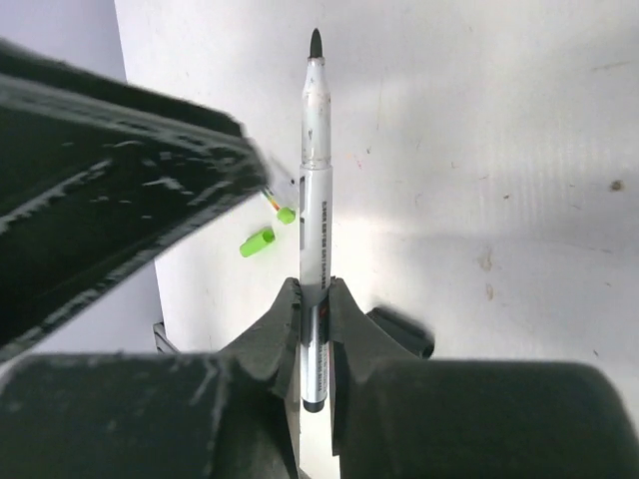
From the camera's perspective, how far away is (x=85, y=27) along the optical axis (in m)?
0.589

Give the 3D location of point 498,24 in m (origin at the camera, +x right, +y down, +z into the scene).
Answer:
(0.065, -0.079, 0.140)

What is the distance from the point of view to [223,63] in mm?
315

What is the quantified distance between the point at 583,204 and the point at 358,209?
11.0 cm

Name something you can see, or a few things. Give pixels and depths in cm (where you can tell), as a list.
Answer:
- white pen (316, 171): 11.1 cm
- black pen cap (399, 332)

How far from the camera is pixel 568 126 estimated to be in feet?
0.420

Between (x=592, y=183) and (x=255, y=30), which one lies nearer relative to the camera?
(x=592, y=183)

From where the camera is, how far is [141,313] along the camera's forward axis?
68.5 centimetres

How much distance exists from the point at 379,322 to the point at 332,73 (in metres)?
0.139

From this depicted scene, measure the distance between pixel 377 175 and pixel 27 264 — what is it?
6.05 inches

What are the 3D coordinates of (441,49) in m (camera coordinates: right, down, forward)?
(0.050, -0.080, 0.160)

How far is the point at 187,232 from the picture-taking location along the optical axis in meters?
0.097

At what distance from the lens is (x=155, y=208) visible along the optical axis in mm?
92

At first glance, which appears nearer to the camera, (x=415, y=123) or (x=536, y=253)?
(x=536, y=253)

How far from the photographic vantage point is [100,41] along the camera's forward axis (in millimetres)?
603

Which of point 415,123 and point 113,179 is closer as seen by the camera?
point 113,179

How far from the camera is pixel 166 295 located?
58.7cm

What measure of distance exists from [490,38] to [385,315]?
0.137 meters
